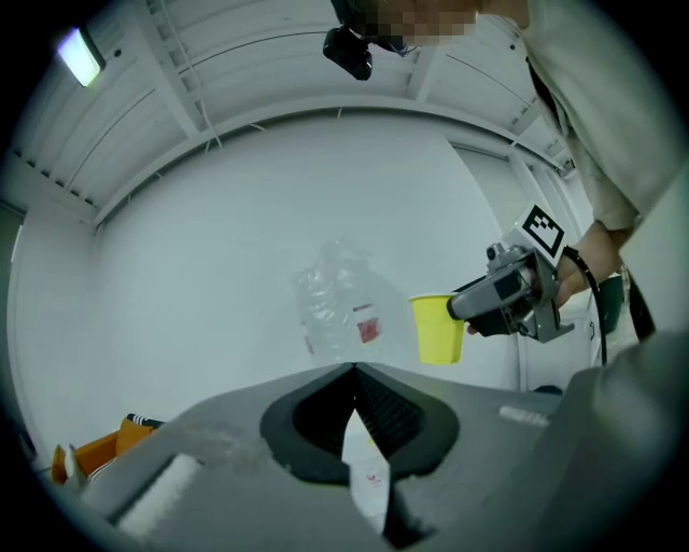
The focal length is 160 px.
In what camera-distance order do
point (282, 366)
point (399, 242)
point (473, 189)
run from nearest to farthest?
point (282, 366) → point (399, 242) → point (473, 189)

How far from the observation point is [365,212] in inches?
26.97

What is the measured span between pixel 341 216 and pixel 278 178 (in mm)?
399

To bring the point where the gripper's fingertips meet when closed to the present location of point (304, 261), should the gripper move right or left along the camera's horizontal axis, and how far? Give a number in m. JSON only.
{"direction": "left", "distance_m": 0.175}

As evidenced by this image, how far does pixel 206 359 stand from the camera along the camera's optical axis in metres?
0.52

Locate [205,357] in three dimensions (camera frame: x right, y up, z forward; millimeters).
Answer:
(-598, -337, 517)

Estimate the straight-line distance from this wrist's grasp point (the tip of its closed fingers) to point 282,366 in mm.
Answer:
568

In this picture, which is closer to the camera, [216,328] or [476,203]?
[216,328]

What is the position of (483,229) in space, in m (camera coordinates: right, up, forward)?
(0.767, 0.272, 0.730)

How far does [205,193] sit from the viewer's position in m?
0.68

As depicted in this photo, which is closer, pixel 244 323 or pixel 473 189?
pixel 244 323

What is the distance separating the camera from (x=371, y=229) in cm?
66.8

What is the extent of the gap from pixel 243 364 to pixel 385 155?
123.1 centimetres

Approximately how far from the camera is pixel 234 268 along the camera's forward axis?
607mm

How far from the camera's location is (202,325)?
546 mm

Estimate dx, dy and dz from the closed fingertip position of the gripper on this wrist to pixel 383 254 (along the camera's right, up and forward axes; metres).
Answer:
(0.143, 0.145, 0.534)

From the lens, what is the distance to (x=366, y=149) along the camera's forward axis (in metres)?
0.78

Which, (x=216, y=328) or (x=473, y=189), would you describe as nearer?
(x=216, y=328)

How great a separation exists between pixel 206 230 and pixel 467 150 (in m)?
2.31

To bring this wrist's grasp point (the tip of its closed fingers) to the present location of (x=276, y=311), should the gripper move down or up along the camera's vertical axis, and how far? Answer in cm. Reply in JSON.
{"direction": "down", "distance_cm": 7.4}

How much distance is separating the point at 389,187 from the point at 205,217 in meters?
0.95

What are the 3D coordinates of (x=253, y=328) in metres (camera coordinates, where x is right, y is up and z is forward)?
(-0.359, -0.195, 0.563)

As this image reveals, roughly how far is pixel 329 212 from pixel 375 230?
21.0cm

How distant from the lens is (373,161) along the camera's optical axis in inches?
30.04

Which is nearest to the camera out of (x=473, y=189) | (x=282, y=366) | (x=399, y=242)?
(x=282, y=366)

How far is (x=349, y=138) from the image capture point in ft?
2.62

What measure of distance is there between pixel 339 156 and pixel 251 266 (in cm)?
71.7
